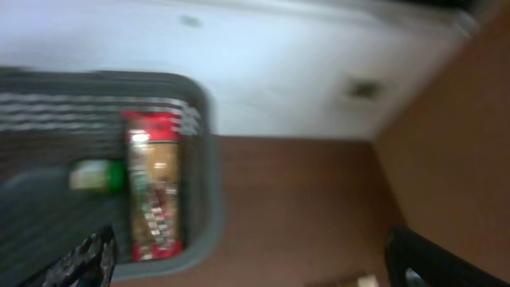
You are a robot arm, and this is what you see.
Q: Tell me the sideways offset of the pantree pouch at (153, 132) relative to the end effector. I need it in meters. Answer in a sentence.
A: My estimate is 0.178 m to the left.
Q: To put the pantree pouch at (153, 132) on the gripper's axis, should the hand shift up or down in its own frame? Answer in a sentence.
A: Move down.
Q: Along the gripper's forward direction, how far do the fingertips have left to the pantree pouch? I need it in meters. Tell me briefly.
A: 0.350 m forward.
